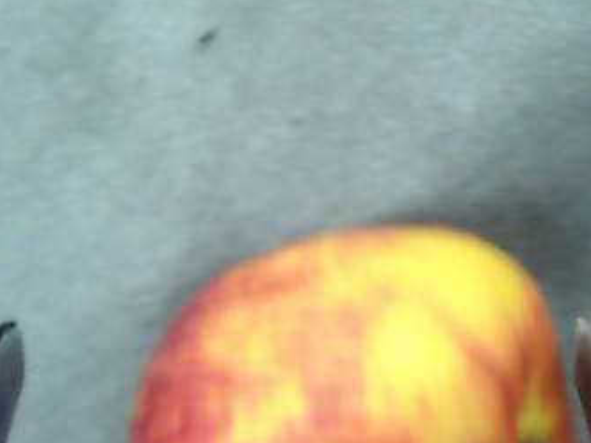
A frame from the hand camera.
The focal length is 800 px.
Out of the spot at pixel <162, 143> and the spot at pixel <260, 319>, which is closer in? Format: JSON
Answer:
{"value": "spot at pixel <260, 319>"}
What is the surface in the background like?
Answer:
It is a plain, grayish surface with a small dark speck on it.
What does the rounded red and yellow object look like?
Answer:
A piece of fruit, like an apple or peach
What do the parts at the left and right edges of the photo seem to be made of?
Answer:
Metal or hard plastic
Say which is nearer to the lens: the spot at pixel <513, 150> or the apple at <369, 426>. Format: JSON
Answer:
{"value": "apple at <369, 426>"}
